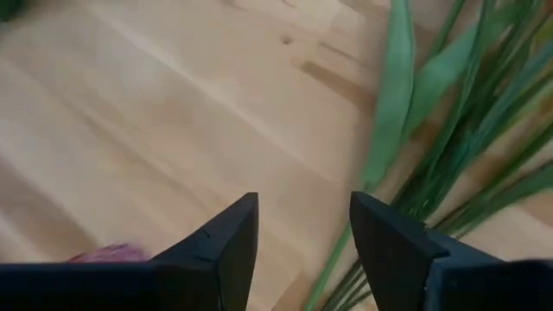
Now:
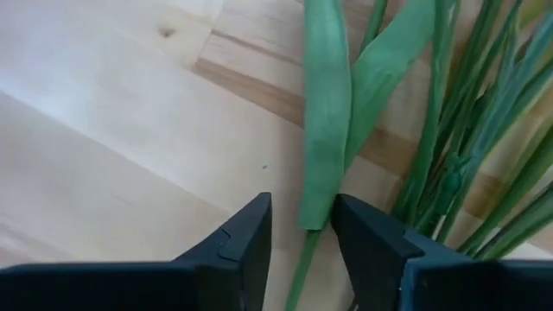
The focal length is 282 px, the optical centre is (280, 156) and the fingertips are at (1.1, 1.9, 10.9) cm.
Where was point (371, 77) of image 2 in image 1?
[428, 83]
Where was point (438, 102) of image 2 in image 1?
[464, 97]
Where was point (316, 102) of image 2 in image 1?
[385, 99]
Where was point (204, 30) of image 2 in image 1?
[313, 41]
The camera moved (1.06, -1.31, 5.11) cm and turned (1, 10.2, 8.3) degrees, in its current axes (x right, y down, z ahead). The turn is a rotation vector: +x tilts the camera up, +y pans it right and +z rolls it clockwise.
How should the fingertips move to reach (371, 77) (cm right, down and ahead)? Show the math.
Same point in image 1: (428, 83)
Lens distortion: small, but the point shifts too little to triangulate reliably
Estimated depth ≈ 9.1 cm
Right of the camera = (x − centre x) × depth / focal length = (371 − 280) × 9.1 / 282 = 2.9 cm
Down from the camera = (y − centre y) × depth / focal length = (77 − 156) × 9.1 / 282 = -2.5 cm
Offset = (right, down, depth) − fingertips = (2.9, -2.5, 9.1) − (1.1, 1.9, 10.9) = (1.8, -4.4, -1.8) cm
Would closing now pinch that exact spot? no
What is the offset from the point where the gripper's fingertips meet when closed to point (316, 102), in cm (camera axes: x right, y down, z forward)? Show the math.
Same point in image 1: (385, 99)
Lens distortion: small
With the camera's turn undone = (385, 99) rotated by (-1, -10.2, -8.3) degrees = (322, 96)
Disparity in x = 322 − 316 = 6 px, too small to triangulate
Estimated depth ≈ 9.2 cm
Right of the camera = (x − centre x) × depth / focal length = (316 − 280) × 9.2 / 282 = 1.2 cm
Down from the camera = (y − centre y) × depth / focal length = (102 − 156) × 9.2 / 282 = -1.8 cm
Offset = (right, down, depth) − fingertips = (1.2, -1.8, 9.2) − (1.1, 1.9, 10.9) = (0.1, -3.7, -1.7) cm
Would closing now pinch that exact spot? no
